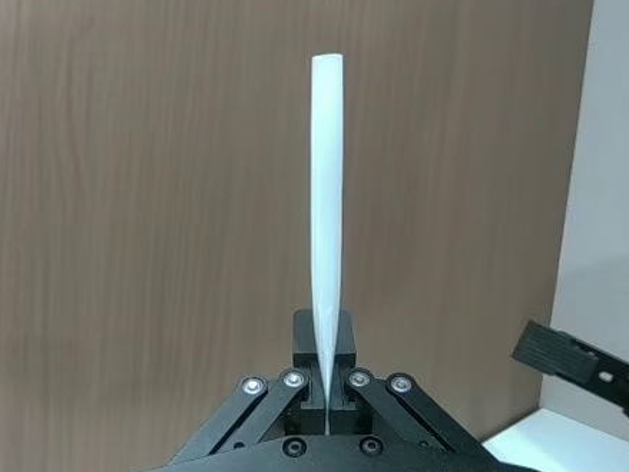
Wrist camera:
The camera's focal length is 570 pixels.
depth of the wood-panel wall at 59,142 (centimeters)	28.5
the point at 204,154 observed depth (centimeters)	34.9
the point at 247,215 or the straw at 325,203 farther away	point at 247,215
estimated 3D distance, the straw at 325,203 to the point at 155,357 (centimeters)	23.9
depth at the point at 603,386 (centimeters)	24.5
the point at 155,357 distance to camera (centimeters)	35.1
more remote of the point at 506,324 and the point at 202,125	point at 506,324
